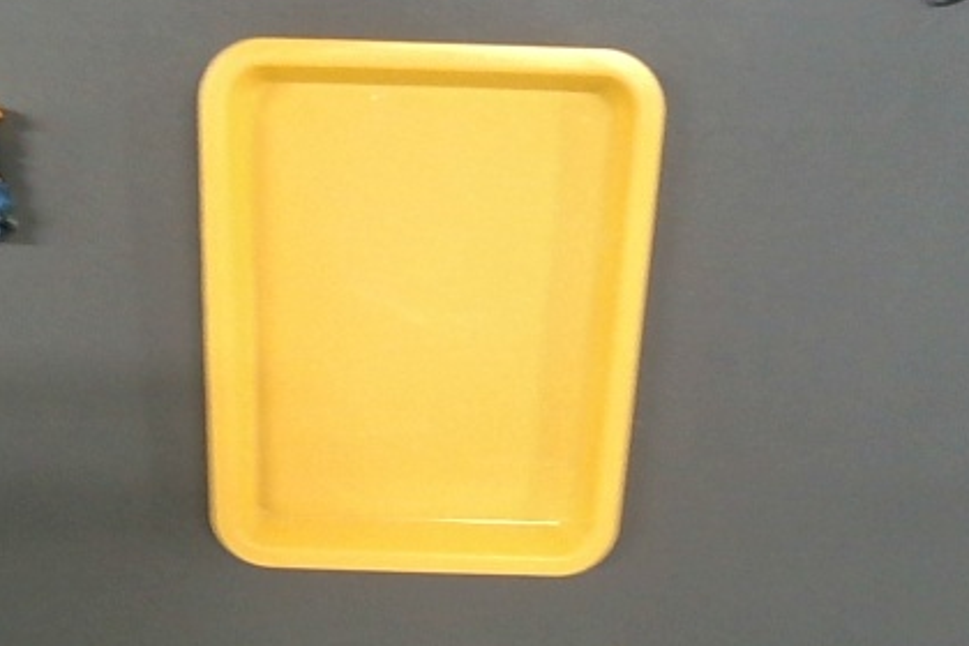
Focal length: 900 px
Operator: For a 200 millimetres opening, is the tray narrow enough? Yes or no?
Robot: No.
